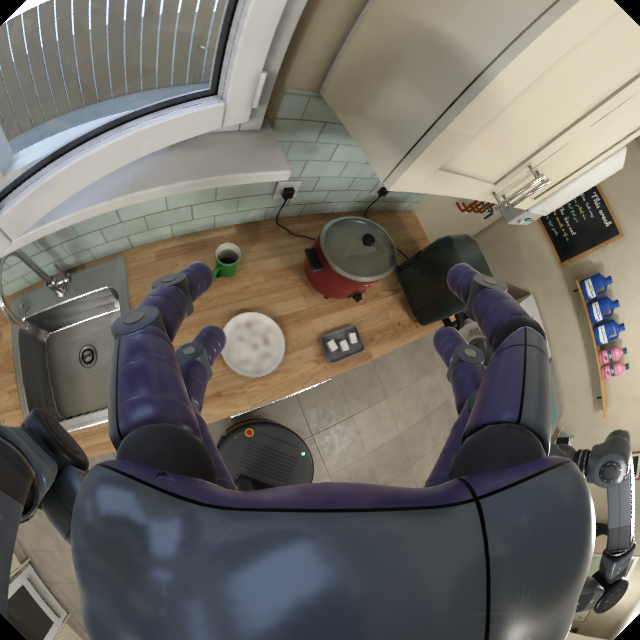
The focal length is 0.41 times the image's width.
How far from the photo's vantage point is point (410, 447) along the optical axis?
6.213ft

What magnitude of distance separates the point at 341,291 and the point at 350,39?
0.71 metres

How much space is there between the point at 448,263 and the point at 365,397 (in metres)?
1.31

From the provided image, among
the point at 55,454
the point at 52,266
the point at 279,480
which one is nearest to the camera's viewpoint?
the point at 55,454

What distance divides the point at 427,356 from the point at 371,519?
239.4cm

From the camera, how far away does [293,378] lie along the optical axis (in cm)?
80.2

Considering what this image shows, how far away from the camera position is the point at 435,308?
36.16 inches

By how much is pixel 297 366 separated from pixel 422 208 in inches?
43.33

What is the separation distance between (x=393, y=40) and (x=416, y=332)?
987mm

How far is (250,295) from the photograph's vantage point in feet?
2.70

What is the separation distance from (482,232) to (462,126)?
2.38m

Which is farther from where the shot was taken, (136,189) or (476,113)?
(136,189)

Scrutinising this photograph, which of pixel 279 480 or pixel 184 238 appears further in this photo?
pixel 279 480

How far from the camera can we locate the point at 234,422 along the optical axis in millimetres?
1500

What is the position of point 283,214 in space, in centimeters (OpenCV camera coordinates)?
(-13.8, -40.0, 93.2)

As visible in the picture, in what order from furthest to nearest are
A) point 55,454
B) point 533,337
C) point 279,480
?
point 279,480
point 55,454
point 533,337

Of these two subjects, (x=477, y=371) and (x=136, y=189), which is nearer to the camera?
(x=477, y=371)

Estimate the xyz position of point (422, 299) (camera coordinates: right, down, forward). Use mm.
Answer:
(401, -80, 968)

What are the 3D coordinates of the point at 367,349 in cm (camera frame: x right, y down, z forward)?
(17.1, 10.6, 92.7)

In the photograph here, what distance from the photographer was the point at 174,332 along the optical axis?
0.315ft

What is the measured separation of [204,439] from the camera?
0.09 metres

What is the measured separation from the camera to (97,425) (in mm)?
532

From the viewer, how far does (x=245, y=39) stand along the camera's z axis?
21.4cm
